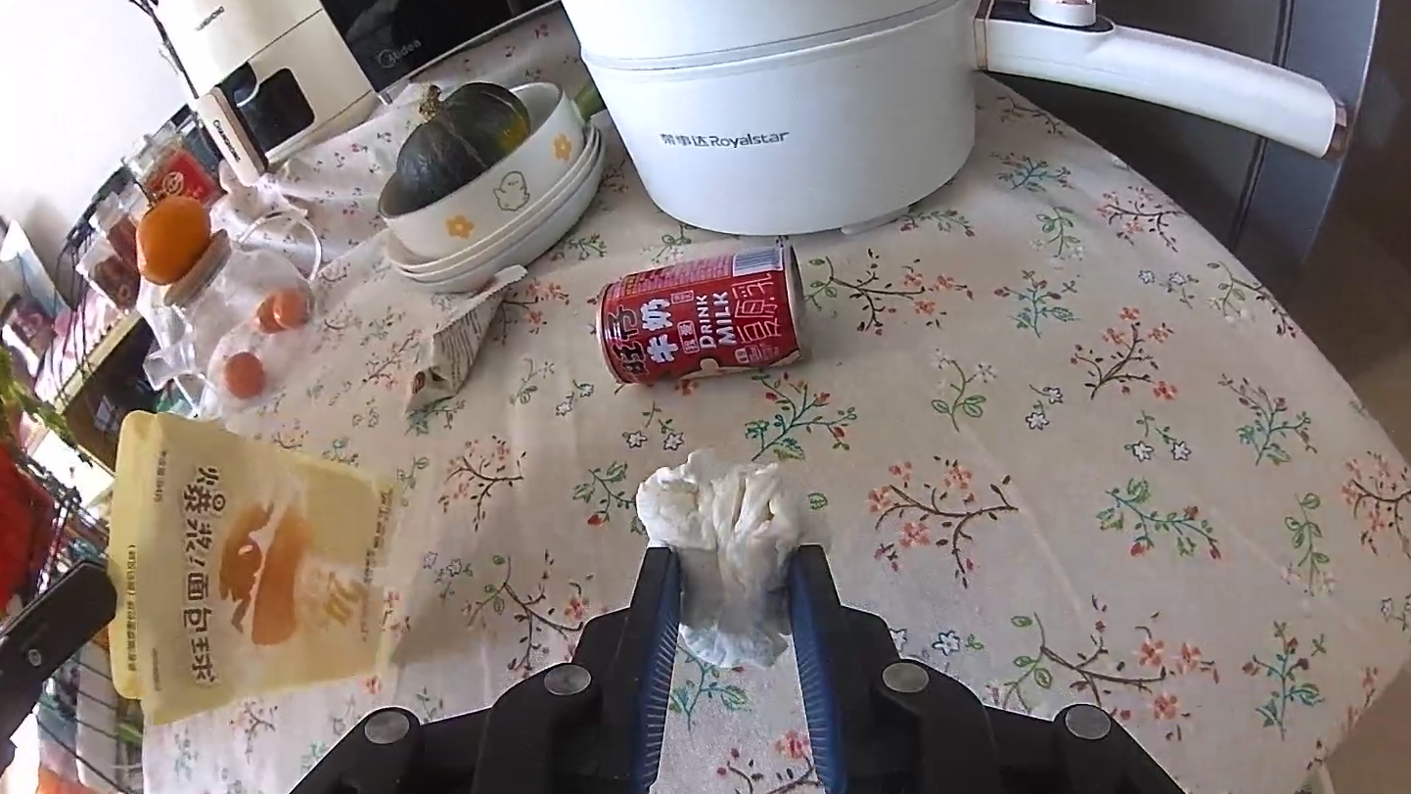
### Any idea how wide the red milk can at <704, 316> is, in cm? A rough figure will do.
About 5 centimeters across.

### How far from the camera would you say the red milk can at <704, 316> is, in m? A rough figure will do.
About 0.24 meters from the camera.

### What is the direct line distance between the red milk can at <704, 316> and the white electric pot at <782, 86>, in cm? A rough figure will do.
Around 11 centimeters.

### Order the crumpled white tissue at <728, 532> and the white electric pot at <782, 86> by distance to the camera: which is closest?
The crumpled white tissue, by the look of it.

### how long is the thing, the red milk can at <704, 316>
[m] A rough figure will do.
0.09 meters or so.

